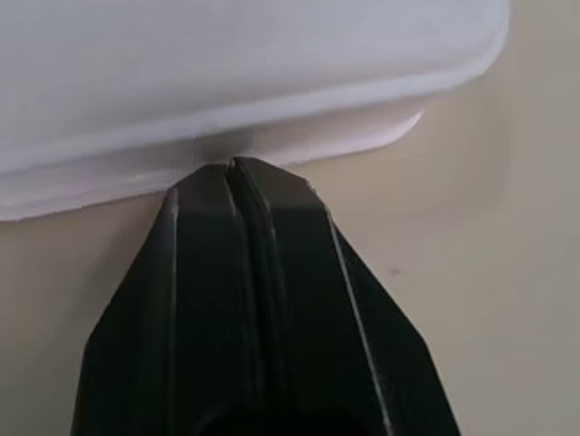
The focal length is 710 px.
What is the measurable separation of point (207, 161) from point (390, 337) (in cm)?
3.7

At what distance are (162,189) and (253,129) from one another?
1.7 centimetres

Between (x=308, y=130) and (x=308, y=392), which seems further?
(x=308, y=130)

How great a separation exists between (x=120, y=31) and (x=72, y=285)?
34 millimetres

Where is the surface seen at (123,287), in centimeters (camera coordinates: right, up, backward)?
(-1.6, -0.7, -6.8)

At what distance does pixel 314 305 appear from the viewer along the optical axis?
0.211 feet

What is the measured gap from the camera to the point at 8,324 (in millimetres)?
89

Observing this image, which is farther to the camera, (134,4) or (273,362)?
(134,4)

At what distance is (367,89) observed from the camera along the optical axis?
0.092 meters

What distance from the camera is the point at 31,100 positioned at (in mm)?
79

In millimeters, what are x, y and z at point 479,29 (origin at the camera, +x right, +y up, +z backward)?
(26, 27, -101)

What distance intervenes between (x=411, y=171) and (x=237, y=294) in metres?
0.058

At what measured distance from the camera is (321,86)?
0.295 ft

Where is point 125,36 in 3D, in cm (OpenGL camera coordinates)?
(-2.0, 2.3, -8.4)

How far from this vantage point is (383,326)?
6.5cm

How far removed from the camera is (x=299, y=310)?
0.207ft

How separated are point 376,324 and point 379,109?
0.039 m

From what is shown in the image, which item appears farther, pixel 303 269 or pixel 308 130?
pixel 308 130

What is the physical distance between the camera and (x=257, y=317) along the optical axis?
0.208ft

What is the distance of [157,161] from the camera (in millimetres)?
87
